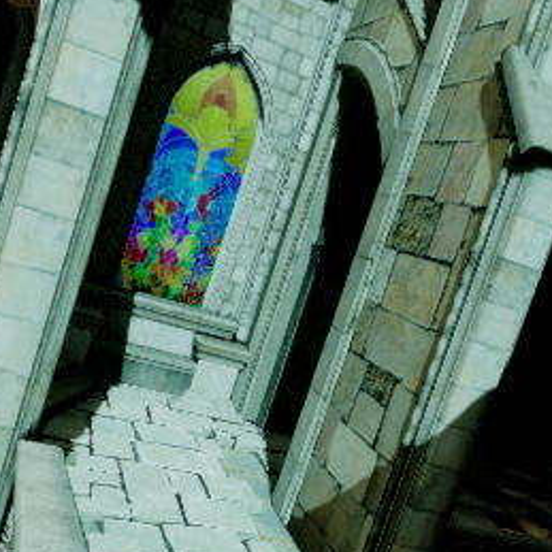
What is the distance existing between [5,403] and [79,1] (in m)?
3.11

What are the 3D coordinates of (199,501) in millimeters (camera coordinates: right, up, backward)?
(-929, -2720, -8100)

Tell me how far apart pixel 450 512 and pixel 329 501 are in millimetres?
1469

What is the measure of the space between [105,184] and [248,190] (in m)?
6.61

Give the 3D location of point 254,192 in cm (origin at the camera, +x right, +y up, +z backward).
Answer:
(-39, 143, -1191)

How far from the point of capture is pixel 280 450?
36.2ft

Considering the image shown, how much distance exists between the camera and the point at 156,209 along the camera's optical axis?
19.6 metres

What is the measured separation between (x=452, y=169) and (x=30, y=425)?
498 centimetres

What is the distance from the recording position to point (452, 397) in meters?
6.56

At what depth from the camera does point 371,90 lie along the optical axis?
33.1ft

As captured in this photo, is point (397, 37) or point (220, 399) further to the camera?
point (220, 399)

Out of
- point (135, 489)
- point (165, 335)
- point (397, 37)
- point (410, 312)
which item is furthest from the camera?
point (165, 335)

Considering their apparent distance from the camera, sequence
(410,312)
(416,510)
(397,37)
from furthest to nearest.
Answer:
(397,37) > (410,312) > (416,510)

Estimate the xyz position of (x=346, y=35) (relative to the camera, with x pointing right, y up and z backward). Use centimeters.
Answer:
(119, 412, -1184)

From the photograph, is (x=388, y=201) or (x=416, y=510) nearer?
(x=416, y=510)

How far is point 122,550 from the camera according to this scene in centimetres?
601

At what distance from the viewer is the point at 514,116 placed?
6485 millimetres

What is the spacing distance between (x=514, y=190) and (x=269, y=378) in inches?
258

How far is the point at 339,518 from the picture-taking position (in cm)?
754

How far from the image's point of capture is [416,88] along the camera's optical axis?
8.60m

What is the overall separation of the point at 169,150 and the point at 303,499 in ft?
43.1

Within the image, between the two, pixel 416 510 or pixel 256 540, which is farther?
pixel 256 540

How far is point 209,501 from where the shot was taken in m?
8.20
